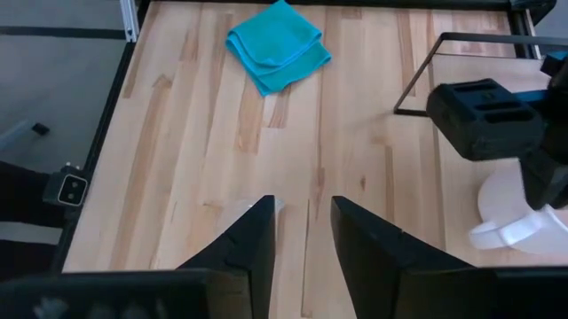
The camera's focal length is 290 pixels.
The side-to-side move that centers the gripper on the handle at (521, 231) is 16.5 centimetres right.
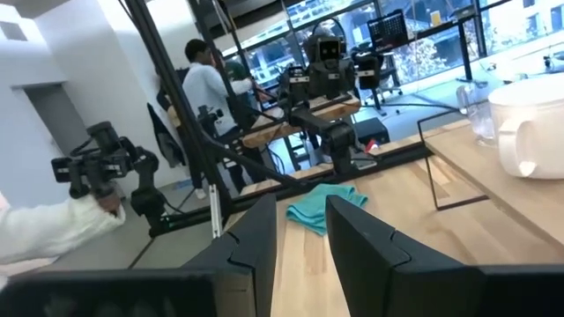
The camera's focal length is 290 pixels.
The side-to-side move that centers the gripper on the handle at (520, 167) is 22.5 centimetres right.
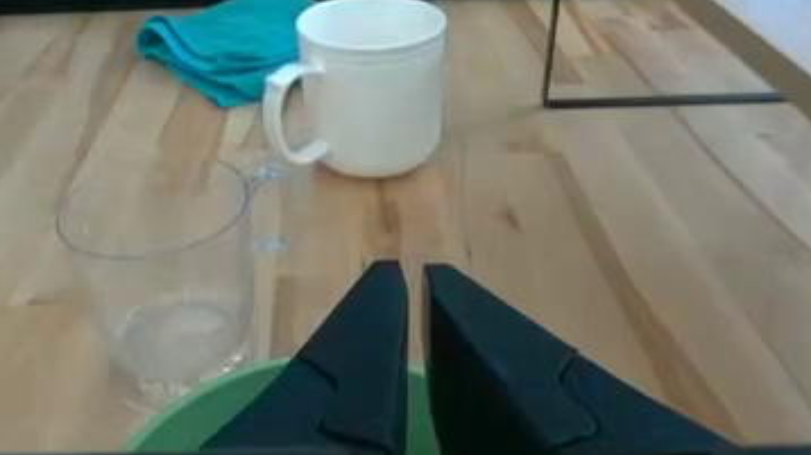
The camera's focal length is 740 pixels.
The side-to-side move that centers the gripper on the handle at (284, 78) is 5.0 centimetres left.
